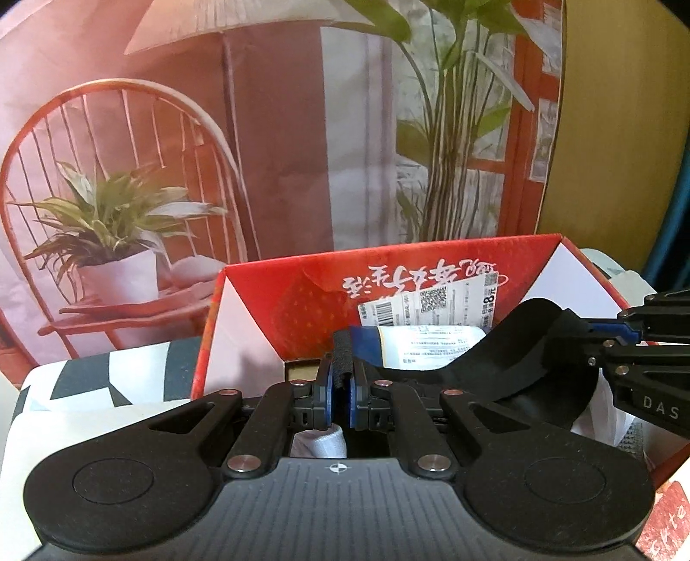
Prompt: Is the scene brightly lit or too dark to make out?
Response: The scene is brightly lit and easy to make out.

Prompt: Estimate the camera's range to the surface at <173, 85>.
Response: Around 0.270 m

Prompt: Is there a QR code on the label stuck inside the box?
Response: Yes, there is.

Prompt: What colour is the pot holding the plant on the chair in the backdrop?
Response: White

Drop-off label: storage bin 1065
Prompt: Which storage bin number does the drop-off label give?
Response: Bin 1065

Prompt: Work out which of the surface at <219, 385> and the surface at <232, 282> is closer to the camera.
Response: The surface at <219, 385>

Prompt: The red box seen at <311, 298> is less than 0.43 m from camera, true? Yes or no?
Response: Yes

